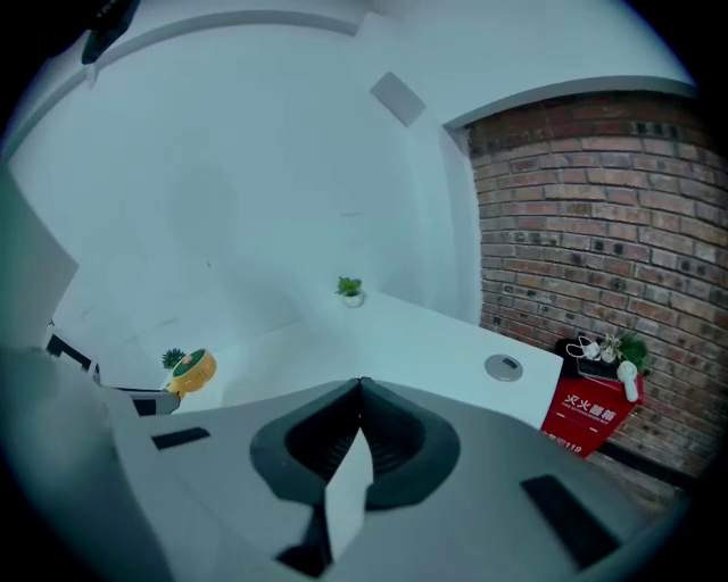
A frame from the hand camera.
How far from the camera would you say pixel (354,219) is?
Approx. 0.565 meters

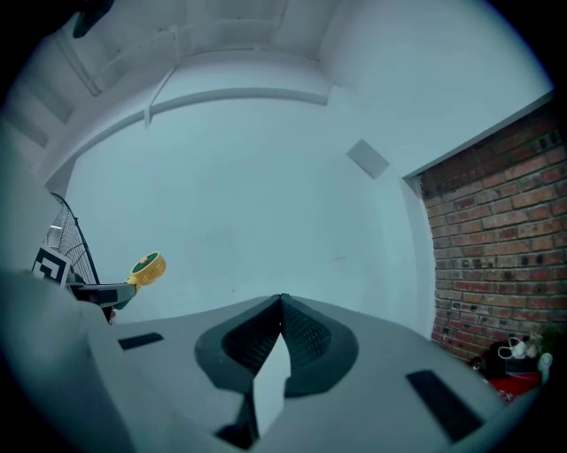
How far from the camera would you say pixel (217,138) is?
Approx. 0.543 meters

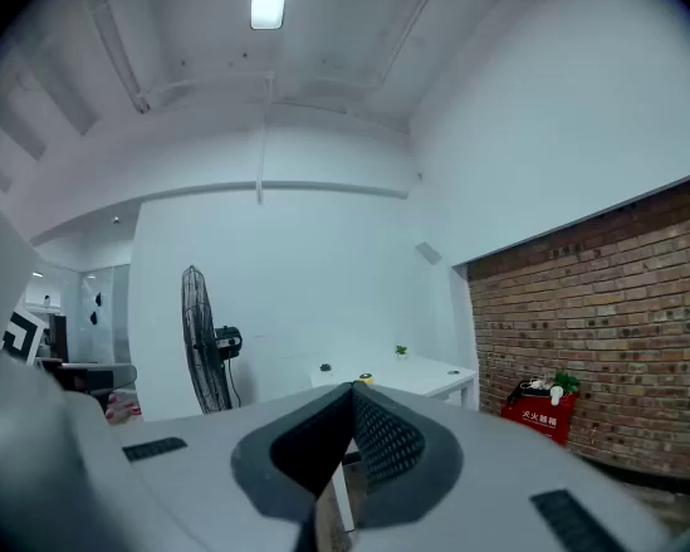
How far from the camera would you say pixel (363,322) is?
Approx. 1.259 meters

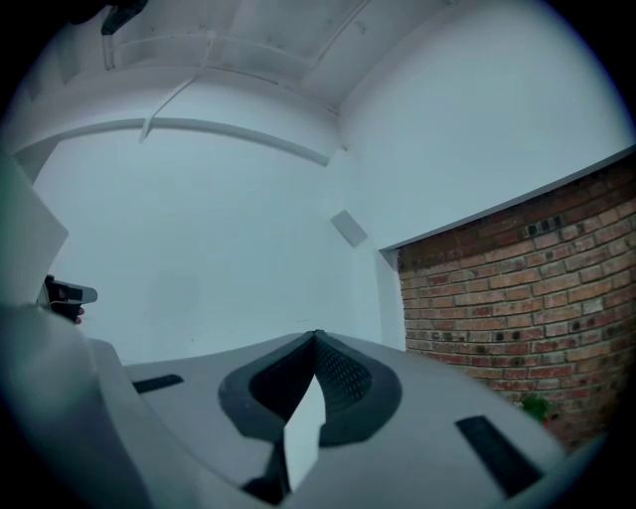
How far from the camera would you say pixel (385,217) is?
Approx. 0.737 meters

